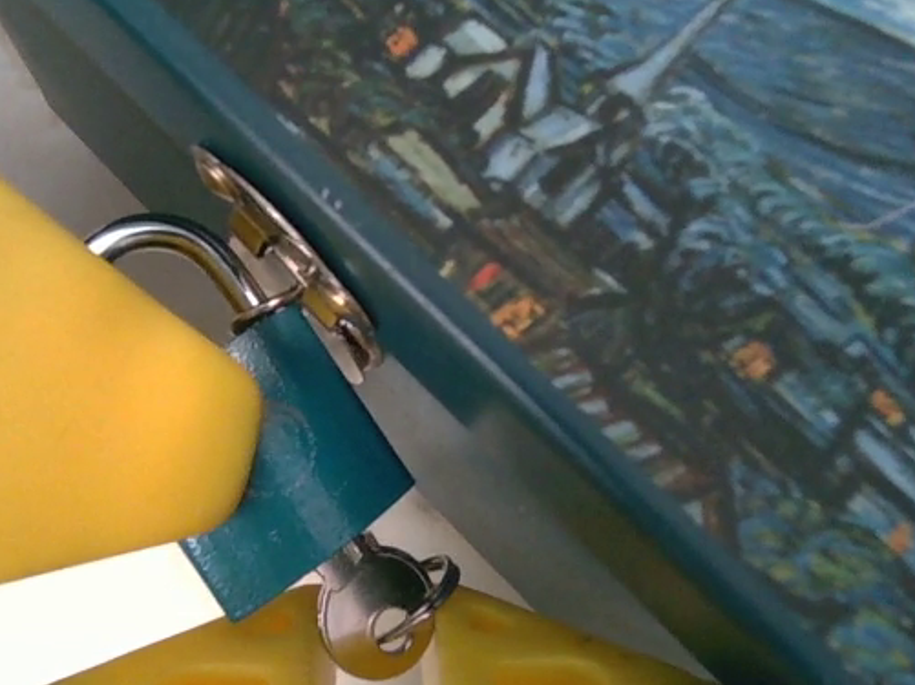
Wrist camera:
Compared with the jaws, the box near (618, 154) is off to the right.
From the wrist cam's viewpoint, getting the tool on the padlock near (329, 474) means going up.
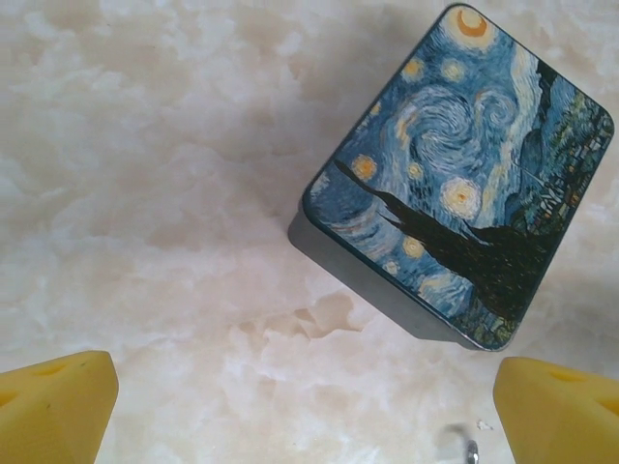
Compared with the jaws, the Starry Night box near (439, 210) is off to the right.
